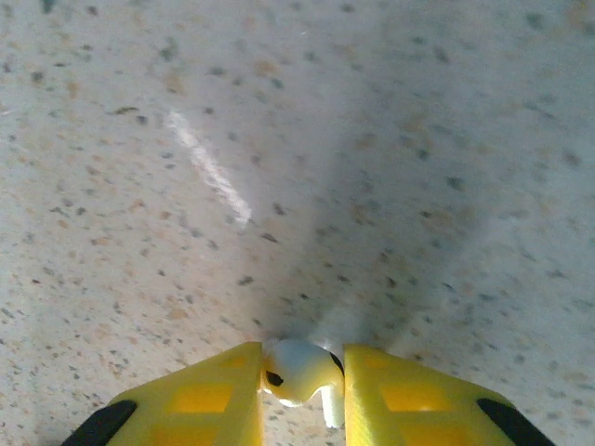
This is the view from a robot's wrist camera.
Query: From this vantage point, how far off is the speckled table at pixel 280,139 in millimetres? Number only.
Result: 76
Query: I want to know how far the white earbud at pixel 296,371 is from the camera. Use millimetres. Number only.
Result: 88
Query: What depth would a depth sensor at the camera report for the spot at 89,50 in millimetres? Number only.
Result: 76
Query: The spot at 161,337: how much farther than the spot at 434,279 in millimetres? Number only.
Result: 23
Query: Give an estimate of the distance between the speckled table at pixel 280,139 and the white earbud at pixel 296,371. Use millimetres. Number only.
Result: 55
